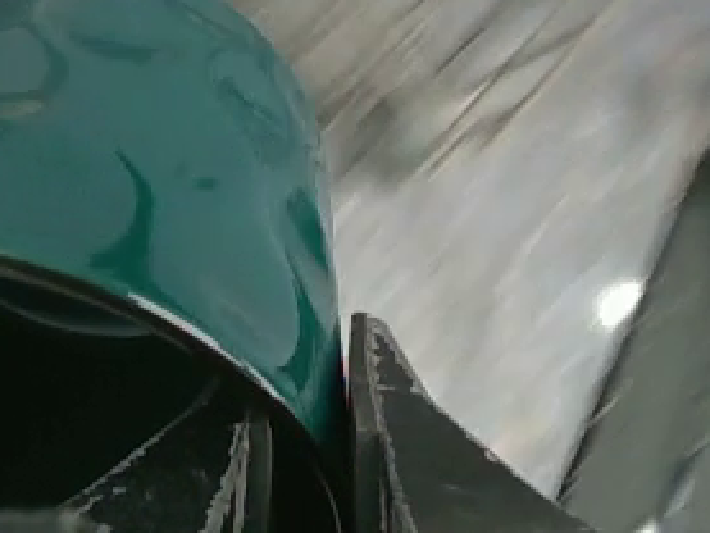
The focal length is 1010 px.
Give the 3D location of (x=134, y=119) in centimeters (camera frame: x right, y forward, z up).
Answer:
(-2.6, 11.6, 1.7)

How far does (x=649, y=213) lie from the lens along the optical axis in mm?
544

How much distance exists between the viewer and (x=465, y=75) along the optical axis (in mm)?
494

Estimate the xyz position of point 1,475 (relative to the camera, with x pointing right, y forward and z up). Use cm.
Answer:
(-5.7, 16.1, -3.3)

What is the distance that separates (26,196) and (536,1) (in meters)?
0.464

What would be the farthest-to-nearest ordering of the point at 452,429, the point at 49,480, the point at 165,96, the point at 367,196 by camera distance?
the point at 367,196, the point at 49,480, the point at 165,96, the point at 452,429

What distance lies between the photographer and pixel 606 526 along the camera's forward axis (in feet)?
1.642

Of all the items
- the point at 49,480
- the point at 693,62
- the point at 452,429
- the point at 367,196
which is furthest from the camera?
the point at 693,62

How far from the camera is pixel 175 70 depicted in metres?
0.130

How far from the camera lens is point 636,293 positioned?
533 mm

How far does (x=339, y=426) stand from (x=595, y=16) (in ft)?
1.551

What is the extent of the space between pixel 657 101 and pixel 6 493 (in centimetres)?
47.4

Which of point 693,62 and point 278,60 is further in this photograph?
point 693,62

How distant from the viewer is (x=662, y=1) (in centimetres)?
56.9

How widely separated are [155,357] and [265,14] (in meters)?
0.286

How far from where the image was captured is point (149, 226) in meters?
0.102

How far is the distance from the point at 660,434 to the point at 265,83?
0.426 meters

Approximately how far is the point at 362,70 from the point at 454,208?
0.079 m

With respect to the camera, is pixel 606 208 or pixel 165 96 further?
pixel 606 208

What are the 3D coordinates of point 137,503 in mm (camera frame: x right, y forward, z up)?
(-18, 83, -19)

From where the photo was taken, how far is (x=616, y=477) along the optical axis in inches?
19.98

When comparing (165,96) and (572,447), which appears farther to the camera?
(572,447)

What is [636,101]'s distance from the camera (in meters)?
0.550
